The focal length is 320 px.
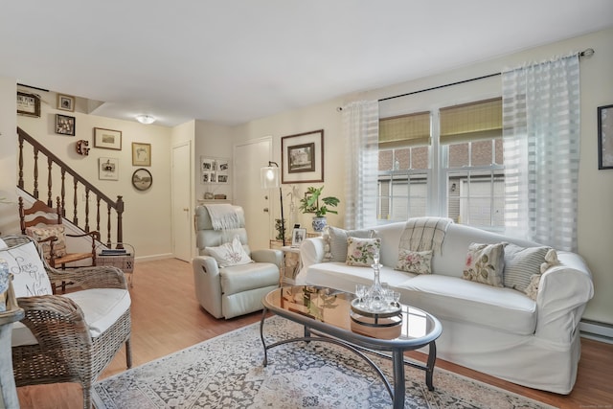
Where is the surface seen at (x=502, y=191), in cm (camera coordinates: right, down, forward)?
(186, -13, 307)

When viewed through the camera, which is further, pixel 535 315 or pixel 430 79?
pixel 430 79

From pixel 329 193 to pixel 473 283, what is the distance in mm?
2154

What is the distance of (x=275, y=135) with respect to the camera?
16.4ft

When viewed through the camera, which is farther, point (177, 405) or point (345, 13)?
point (345, 13)

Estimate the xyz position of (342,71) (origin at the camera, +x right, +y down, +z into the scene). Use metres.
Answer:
(0.37, -1.36, 3.32)

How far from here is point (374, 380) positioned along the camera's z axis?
199cm

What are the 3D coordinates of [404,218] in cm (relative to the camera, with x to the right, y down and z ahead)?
(111, 16, 367)

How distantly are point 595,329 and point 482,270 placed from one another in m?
1.05

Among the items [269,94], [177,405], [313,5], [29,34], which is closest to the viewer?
[177,405]

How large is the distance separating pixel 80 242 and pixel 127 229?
1.30 meters

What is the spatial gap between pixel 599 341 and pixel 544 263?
3.14ft

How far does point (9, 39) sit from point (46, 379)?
2716mm

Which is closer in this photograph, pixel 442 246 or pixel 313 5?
pixel 313 5

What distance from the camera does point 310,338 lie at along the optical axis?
2.08 meters

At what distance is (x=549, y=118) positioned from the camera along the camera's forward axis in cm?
268

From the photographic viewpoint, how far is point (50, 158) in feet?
13.0

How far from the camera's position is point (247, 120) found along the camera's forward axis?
17.6 feet

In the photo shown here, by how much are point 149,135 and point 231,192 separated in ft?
5.64

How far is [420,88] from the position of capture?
3.48 m

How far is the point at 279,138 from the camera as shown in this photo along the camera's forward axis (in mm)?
4941

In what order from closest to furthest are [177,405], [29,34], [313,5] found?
[177,405]
[313,5]
[29,34]

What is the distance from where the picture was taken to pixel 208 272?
3.00m
